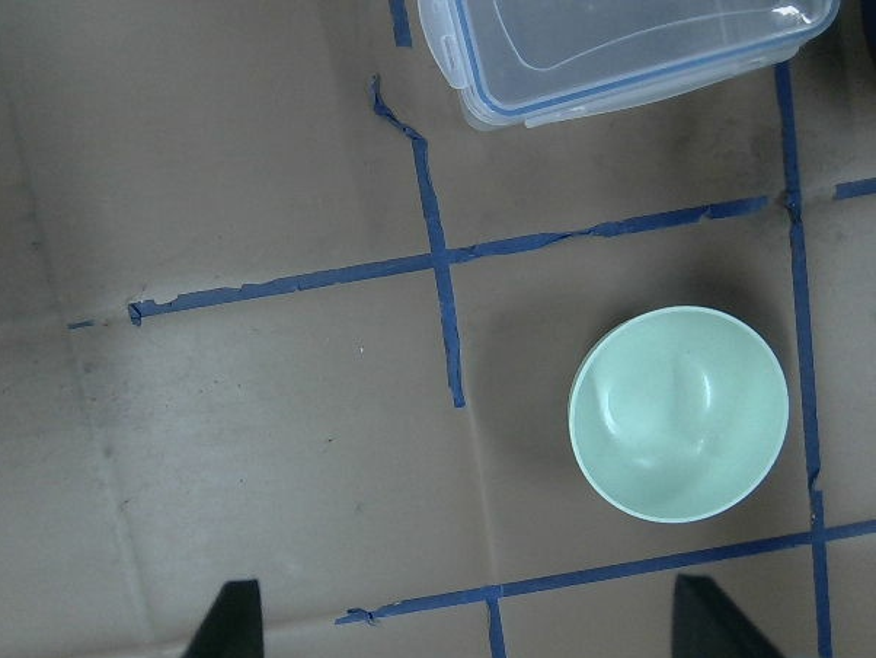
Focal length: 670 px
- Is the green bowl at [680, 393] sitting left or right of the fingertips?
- right
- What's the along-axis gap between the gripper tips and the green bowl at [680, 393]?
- About 29.8 centimetres, forward only.
